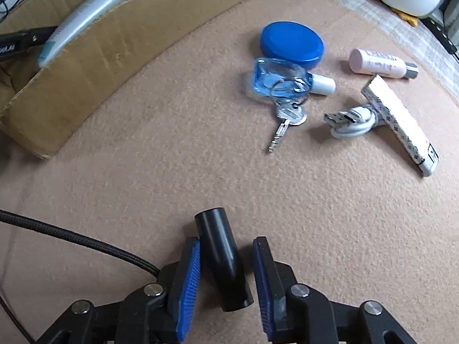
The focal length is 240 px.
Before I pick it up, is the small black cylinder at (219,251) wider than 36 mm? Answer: No
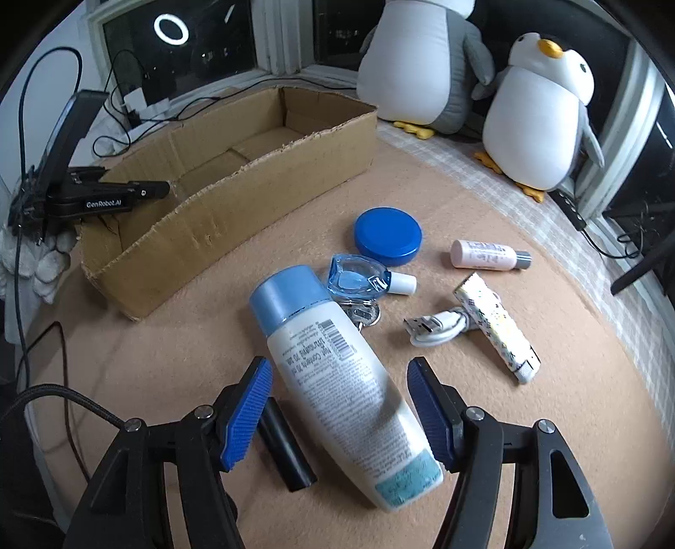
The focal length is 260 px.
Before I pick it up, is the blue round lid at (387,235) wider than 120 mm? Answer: No
